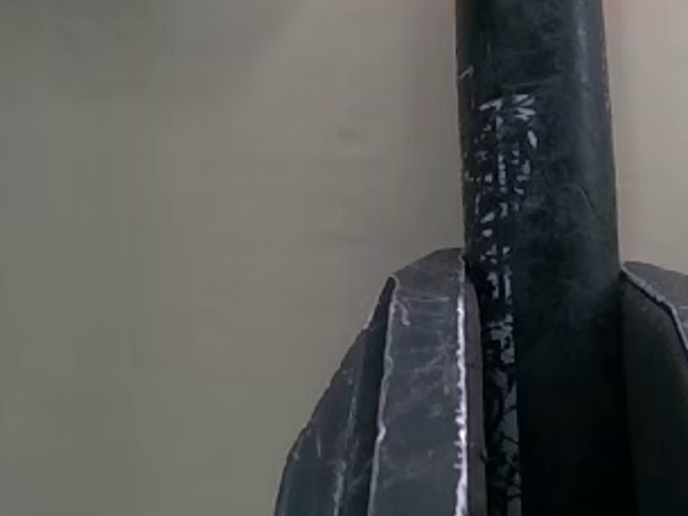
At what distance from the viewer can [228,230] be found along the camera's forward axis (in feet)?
0.34

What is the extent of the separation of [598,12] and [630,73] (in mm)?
20

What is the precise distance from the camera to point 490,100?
9.3 centimetres

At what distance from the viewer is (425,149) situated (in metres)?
0.11

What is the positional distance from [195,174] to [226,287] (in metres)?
0.01

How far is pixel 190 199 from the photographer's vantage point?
105 millimetres

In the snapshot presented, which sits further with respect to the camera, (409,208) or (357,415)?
(409,208)

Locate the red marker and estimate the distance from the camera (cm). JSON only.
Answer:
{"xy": [528, 98], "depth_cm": 9.1}

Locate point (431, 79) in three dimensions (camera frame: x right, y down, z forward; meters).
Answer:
(0.011, -0.022, 0.110)

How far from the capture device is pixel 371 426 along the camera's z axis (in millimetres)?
67

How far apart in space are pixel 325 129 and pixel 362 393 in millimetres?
45

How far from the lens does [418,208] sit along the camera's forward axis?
10.7 cm

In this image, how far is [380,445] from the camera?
6.5cm

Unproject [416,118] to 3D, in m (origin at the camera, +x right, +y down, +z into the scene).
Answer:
(0.009, -0.017, 0.109)

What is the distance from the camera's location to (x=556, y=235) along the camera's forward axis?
8.7cm

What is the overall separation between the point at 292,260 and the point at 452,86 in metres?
0.03

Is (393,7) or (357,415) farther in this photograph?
(393,7)
